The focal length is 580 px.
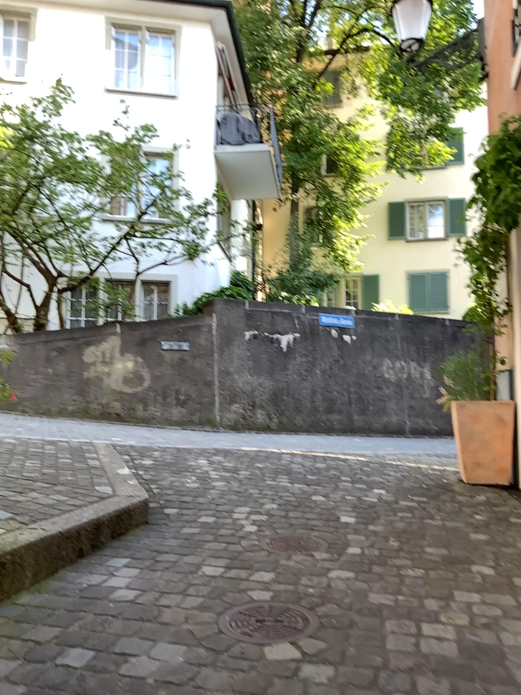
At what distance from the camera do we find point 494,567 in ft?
7.39

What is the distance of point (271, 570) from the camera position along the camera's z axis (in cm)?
219

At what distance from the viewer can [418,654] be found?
5.03 feet

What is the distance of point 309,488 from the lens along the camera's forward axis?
3652mm

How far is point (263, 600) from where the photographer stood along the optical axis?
1908 mm

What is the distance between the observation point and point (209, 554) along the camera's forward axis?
2375mm

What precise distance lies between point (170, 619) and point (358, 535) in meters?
1.17

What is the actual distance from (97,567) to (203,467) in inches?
81.7

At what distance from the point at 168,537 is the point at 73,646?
1.01 m

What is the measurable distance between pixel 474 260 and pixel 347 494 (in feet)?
7.31

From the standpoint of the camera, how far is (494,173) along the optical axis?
384cm

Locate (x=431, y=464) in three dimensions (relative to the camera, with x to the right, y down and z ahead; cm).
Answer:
(144, 100, 488)

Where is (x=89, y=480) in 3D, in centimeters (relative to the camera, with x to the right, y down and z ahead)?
(-92, 72, 309)

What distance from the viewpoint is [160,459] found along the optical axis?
4477mm

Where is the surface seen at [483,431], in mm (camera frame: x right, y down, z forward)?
(1668, 649, 4348)

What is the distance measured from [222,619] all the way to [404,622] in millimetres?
549

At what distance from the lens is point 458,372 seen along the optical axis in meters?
4.65
